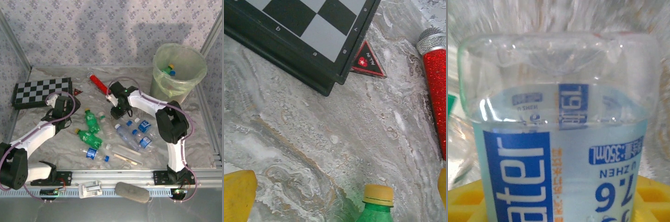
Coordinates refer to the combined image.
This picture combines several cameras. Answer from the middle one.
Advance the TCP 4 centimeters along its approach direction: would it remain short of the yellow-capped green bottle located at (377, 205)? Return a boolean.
true
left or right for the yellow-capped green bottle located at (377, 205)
right
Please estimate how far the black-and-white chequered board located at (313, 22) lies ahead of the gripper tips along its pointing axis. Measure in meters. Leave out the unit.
0.140
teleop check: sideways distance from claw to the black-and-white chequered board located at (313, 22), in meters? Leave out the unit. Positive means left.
0.034
